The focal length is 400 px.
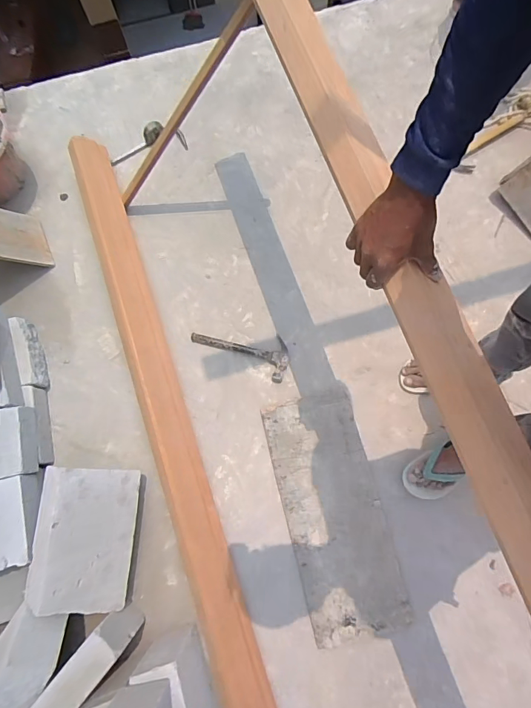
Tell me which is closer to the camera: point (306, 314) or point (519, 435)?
point (519, 435)

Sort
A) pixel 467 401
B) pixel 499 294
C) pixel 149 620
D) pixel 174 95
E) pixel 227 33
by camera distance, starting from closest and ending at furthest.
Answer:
1. pixel 467 401
2. pixel 227 33
3. pixel 149 620
4. pixel 499 294
5. pixel 174 95

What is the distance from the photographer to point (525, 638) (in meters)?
0.96

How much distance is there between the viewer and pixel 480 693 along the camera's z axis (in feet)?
3.11

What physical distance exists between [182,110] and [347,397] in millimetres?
835

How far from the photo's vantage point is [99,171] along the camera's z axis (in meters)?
1.23

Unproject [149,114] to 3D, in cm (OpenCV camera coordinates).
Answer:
(-37.4, -77.6, 129.8)

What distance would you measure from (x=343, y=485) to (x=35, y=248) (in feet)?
3.55

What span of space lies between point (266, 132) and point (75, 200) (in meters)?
0.64

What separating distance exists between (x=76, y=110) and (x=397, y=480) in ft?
4.95

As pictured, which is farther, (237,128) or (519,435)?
(237,128)

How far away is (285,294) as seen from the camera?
1182 mm

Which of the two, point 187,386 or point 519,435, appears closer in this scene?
point 519,435

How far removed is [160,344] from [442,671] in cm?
105.2

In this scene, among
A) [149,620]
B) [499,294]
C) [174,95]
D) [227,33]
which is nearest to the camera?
[227,33]

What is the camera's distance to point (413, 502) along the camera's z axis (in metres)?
1.03

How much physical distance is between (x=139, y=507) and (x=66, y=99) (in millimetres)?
1314

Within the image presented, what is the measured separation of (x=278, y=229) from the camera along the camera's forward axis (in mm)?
1218

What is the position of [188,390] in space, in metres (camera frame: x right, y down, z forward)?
(-0.213, 0.102, 1.121)

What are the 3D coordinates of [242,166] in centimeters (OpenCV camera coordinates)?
(-7.3, -59.5, 127.2)

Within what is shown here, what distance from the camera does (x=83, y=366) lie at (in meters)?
1.13

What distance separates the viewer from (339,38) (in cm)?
133.7

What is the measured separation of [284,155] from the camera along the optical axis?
1295 millimetres
